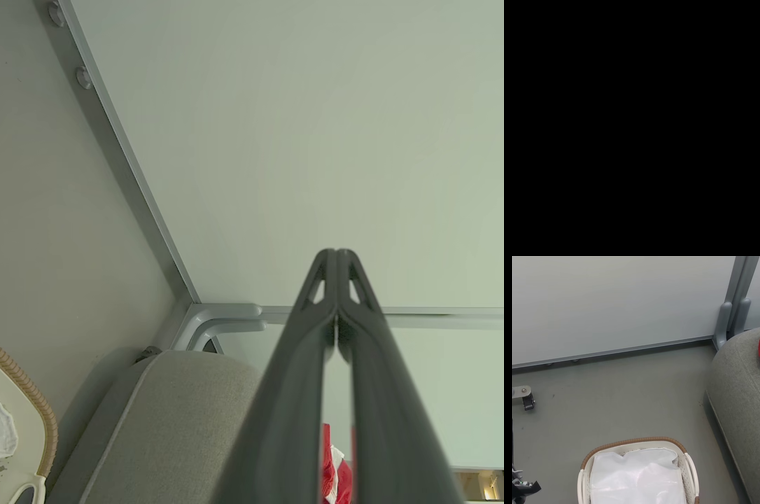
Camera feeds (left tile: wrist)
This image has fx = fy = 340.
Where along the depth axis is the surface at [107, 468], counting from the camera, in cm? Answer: 60.6 cm.
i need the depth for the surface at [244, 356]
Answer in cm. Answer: 101.6 cm.
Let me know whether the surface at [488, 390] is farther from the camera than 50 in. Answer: No.
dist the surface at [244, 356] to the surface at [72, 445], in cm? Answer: 47.2 cm.
